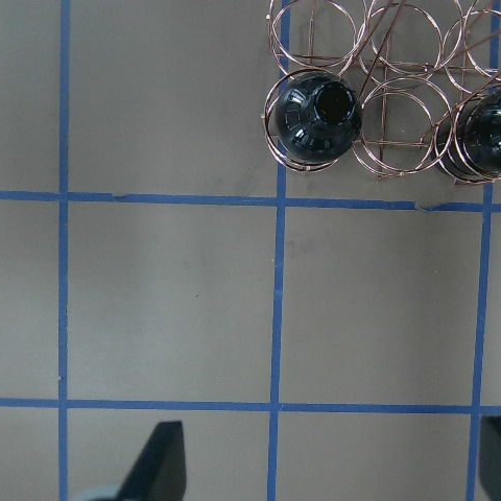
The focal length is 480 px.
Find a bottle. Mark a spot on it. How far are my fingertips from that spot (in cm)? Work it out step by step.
Where the fingertips would meet: at (328, 428), depth ~ 16.0 cm
Bottle: at (318, 110), depth ~ 29.3 cm
Ahead = object depth - fingertip depth = 29.3 - 16.0 = 13.3 cm
Right of the fingertips ~ 0.3 cm
Down from the fingertips ~ -14.3 cm
Total distance = sqrt(ahead**2 + right**2 + down**2) = sqrt(13.3**2 + 0.3**2 + (-14.3)**2) = 19.5 cm
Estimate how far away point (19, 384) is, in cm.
55.3
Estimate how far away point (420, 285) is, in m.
0.557
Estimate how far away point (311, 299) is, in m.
0.555
